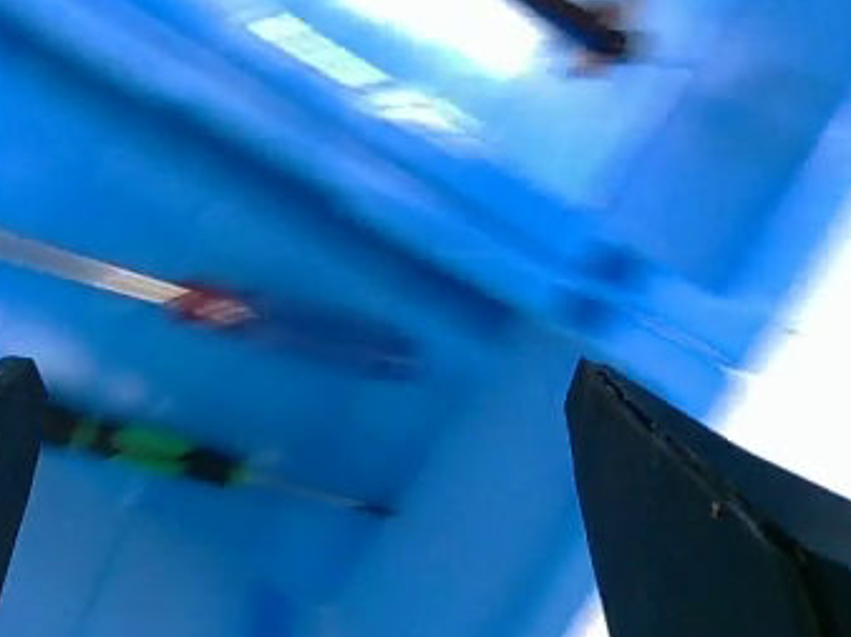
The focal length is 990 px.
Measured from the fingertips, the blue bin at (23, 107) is 17.6cm away.
